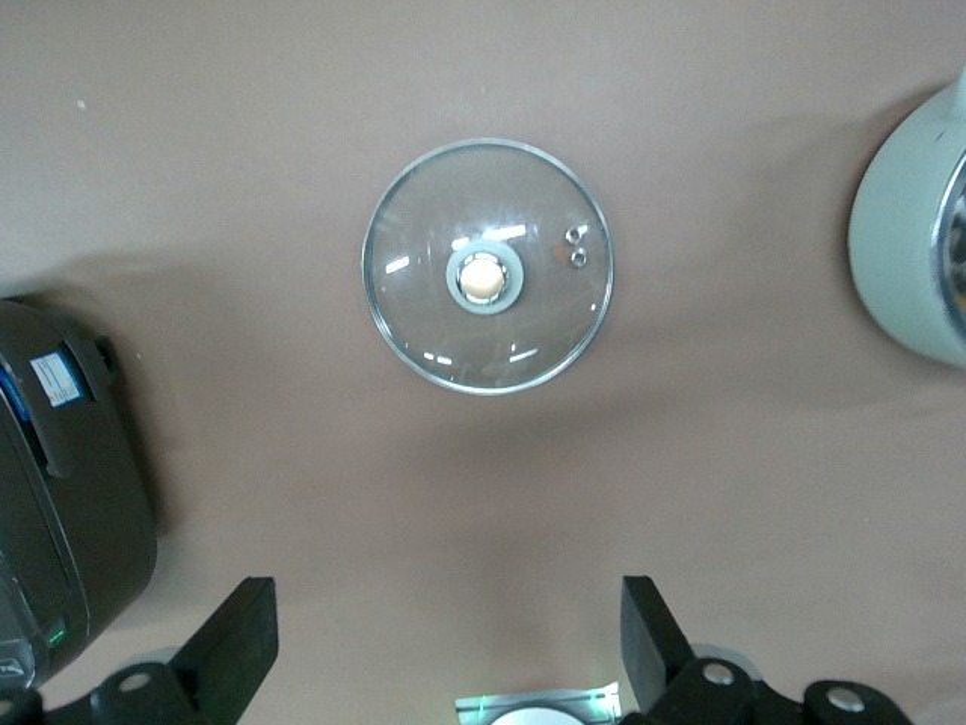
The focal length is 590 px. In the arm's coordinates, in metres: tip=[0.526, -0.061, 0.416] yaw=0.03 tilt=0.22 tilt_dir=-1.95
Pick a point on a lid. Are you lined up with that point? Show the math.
Lid: at (488, 263)
Going straight down, the gripper lands at: (515, 306)
Gap right in the image ~ -0.023 m
Gap up in the image ~ 0.047 m
Image right, in the arm's axes = (cos(yaw), sin(yaw)) = (cos(0.03), sin(0.03)) = (1.000, 0.030)
Image up, in the arm's axes = (-sin(yaw), cos(yaw)) = (-0.030, 1.000)
Move = gap right * image right + gap up * image up = -0.023 * (1.000, 0.030) + 0.047 * (-0.030, 1.000) = (-0.024, 0.046) m
Target = tip + move = (0.526, -0.061) + (-0.024, 0.046) = (0.502, -0.015) m
Distance to move = sqrt((-0.024)**2 + 0.046**2) = 0.052 m
Lined up (within 0.02 m)? 0.052 >= 0.02, so no
